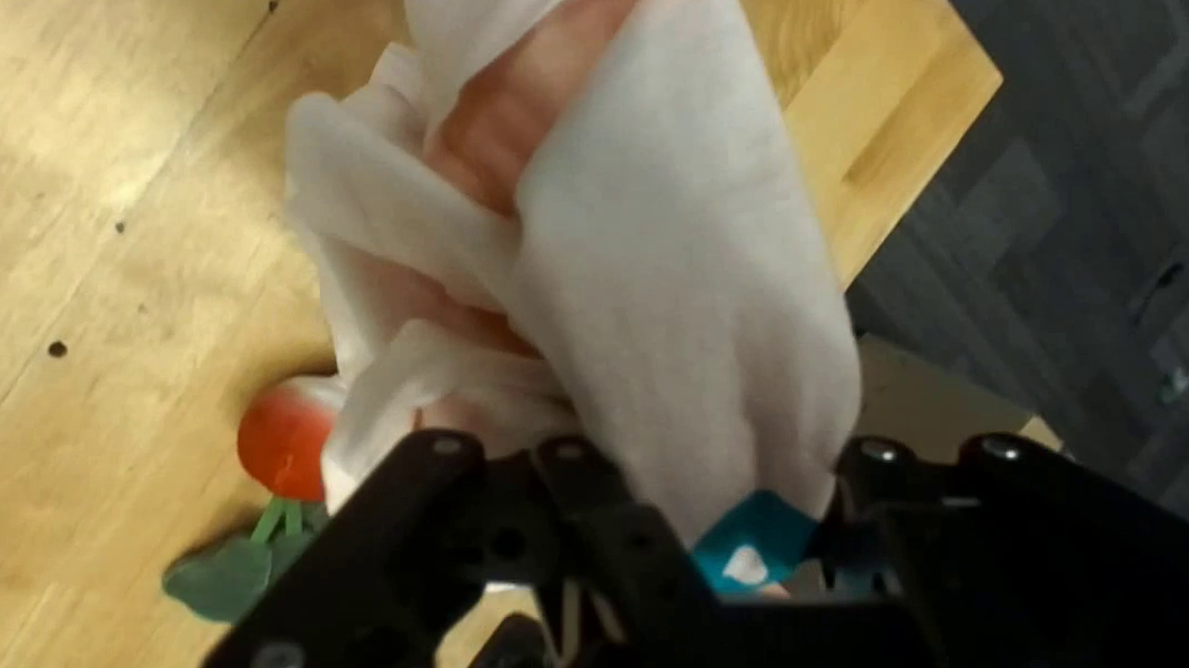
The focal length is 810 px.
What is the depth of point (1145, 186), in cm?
207.6
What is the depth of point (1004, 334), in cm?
205.3
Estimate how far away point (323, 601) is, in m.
0.093
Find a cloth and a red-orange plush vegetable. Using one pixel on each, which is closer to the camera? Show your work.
Cloth: at (668, 348), depth ≈ 13.6 cm
Red-orange plush vegetable: at (283, 432), depth ≈ 47.8 cm
Depths: 13.6 < 47.8
Closer: cloth
